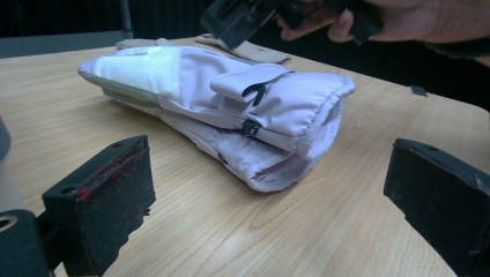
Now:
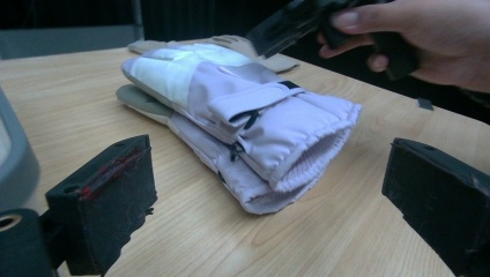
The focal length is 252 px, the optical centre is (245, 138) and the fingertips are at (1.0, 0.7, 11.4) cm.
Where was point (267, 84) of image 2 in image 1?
[260, 65]
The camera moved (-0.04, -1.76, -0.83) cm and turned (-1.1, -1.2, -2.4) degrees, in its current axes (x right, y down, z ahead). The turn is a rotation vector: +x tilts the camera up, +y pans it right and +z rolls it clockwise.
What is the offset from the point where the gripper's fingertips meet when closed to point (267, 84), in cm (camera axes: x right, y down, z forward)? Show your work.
Same point in image 1: (260, 65)
Lens distortion: small
Corrected for the turn = (260, 65) rotated by (1.1, 1.2, 2.4) degrees = (269, 60)
Shift in y = 60 − 84 = -24 px
Pixels from centre = 60 − 138 = -78 px
Depth = (focal length × move down − pixels from centre × move ahead) ÷ shift = (252 × (-1.76) − (-78) × (-0.83)) ÷ (-24) = (-443.52 − 64.74) ÷ (-24) = -508.26 ÷ (-24) = 21.2 cm
Right of the camera = (x − centre x) × depth ÷ focal length = (267 − 245) × 21.2 ÷ 252 = 1.9 cm
Down from the camera = (y − centre y) × depth ÷ focal length = (84 − 138) × 21.2 ÷ 252 = -4.5 cm
Offset = (right, down, depth) − fingertips = (1.9, -4.5, 21.2) − (1.0, 0.7, 11.4) = (0.9, -5.2, 9.8) cm
Between the fingers? no
